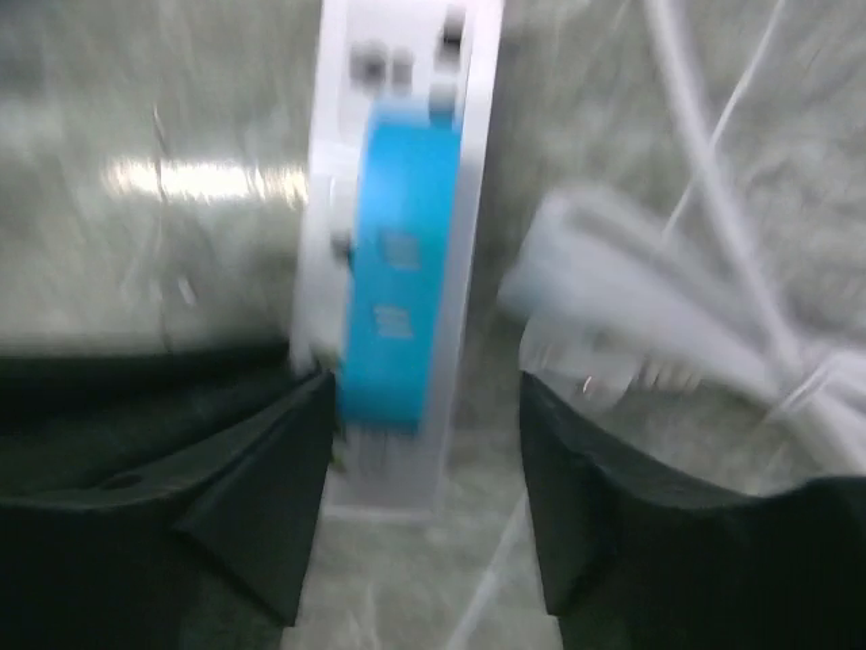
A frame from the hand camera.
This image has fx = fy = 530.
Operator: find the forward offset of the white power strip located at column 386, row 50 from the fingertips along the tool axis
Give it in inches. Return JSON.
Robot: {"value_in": 2.8}
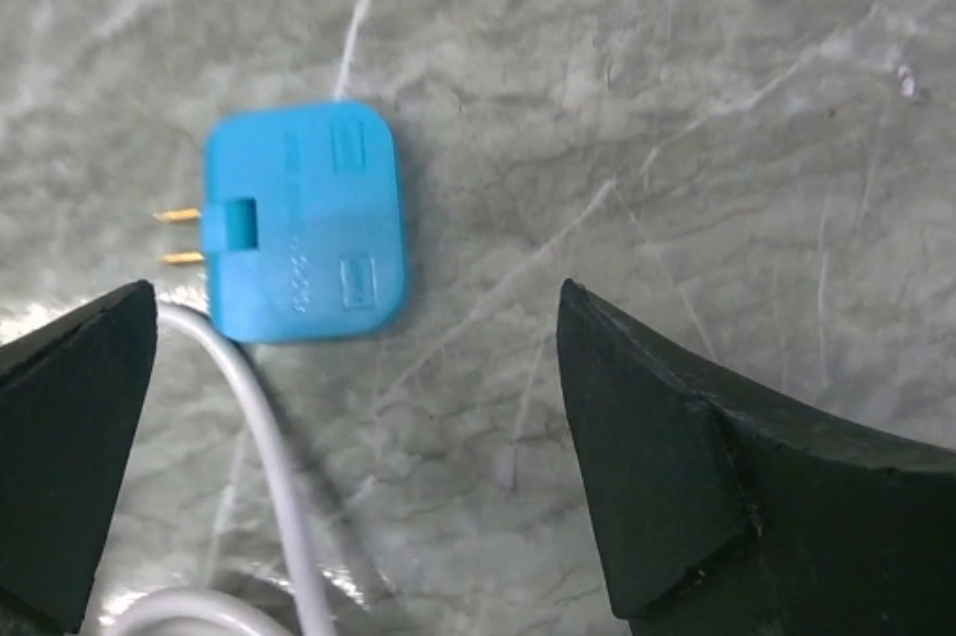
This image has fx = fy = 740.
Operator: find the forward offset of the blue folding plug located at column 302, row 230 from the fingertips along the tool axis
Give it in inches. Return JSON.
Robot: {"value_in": 1.7}
